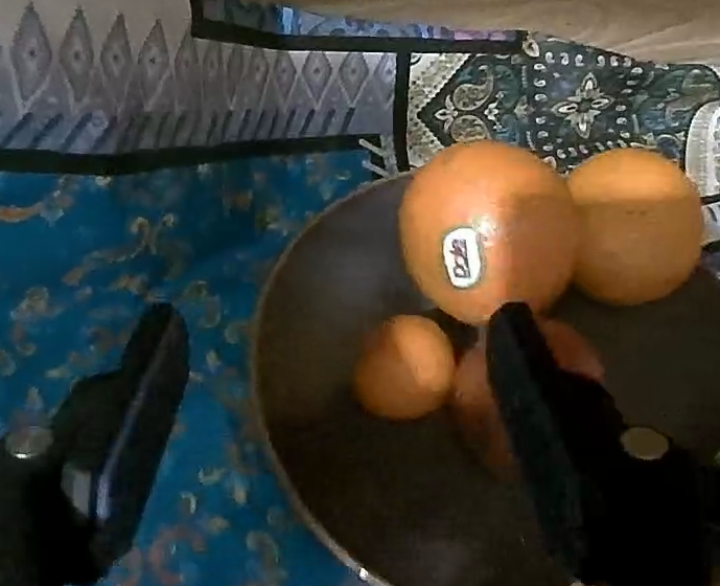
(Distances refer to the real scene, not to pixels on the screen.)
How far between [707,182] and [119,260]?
30.8 cm

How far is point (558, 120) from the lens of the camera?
33.9cm

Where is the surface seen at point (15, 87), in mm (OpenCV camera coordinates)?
(-92, -51, 147)

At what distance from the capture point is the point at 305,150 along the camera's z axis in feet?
0.921

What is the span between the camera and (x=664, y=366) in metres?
0.235

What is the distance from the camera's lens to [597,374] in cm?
18.9

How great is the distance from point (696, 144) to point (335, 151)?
0.233 m

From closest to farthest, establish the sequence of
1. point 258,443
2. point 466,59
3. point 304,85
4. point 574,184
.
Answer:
point 258,443 < point 574,184 < point 304,85 < point 466,59

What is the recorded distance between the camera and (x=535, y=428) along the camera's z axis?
9.1cm

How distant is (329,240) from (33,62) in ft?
0.422

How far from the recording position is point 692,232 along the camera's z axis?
0.224 m

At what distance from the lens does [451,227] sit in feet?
0.670

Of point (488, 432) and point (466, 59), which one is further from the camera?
point (466, 59)

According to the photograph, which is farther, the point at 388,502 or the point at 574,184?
the point at 574,184

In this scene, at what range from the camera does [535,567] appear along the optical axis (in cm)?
18.2

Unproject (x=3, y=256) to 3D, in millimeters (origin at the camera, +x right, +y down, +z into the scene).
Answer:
(-113, -7, 183)

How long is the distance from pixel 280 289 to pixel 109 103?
3.41 inches

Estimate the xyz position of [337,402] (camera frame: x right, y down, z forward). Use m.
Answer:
(-0.007, 0.036, 0.211)

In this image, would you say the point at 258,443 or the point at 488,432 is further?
the point at 258,443

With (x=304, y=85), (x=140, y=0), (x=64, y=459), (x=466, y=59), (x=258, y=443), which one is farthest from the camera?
(x=466, y=59)

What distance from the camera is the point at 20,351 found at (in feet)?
0.686

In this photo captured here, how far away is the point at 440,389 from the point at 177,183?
114 mm

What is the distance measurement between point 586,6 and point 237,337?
0.258 metres
